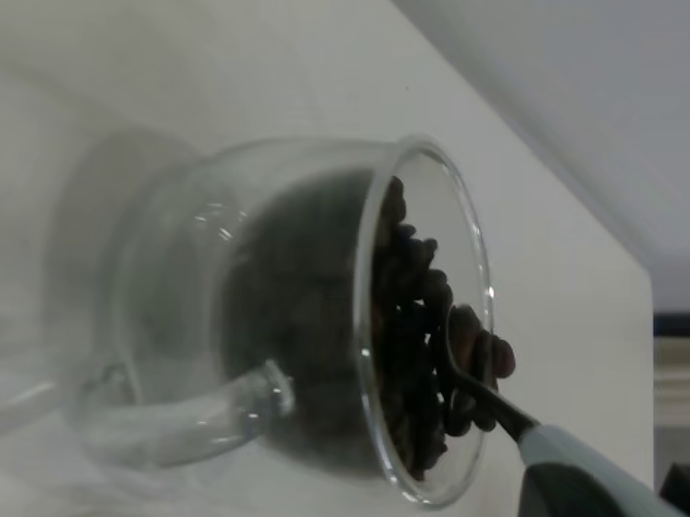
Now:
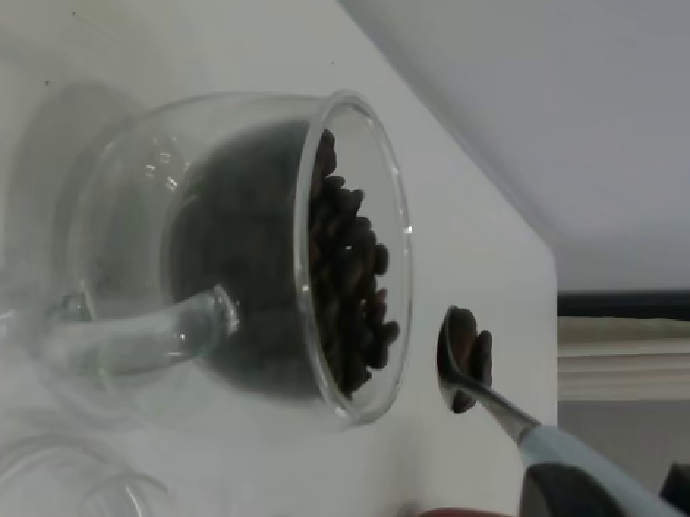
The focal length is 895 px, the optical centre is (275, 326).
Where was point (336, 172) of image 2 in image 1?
[405, 220]
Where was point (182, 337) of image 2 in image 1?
[232, 422]
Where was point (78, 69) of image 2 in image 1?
[125, 117]
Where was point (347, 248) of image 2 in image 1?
[420, 303]
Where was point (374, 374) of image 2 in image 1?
[450, 445]
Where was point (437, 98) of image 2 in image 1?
[520, 119]
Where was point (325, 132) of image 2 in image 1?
[393, 179]
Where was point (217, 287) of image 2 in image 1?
[269, 363]
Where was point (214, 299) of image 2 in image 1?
[265, 379]
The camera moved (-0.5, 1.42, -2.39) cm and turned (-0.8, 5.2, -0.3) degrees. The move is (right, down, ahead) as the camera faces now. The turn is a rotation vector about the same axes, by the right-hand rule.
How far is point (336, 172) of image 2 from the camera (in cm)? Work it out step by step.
Match in image 1: (405, 220)
Lens distortion: small
With the camera's turn undone = (405, 220) rotated by (0.8, -5.2, 0.3) degrees = (324, 209)
Disparity in y = 209 - 172 = 37 px
Pixels from centre = 209 - 326 = -117 px
Depth = (focal length * move down - pixels from centre * move ahead) / disparity = (895 * 1.42 - (-117) * (-2.39)) / 37 = (1270.9 - 279.63) / 37 = 991.27 / 37 = 26.8 cm
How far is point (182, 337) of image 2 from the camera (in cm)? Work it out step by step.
Match in image 1: (232, 422)
Lens distortion: small
With the camera's turn undone = (232, 422) rotated by (0.8, -5.2, 0.3) degrees = (150, 410)
Disparity in y = 410 - 337 = 73 px
Pixels from centre = 410 - 326 = 84 px
Depth = (focal length * move down - pixels from centre * move ahead) / disparity = (895 * 1.42 - 84 * (-2.39)) / 73 = (1270.9 - (-200.76)) / 73 = 1471.66 / 73 = 20.2 cm
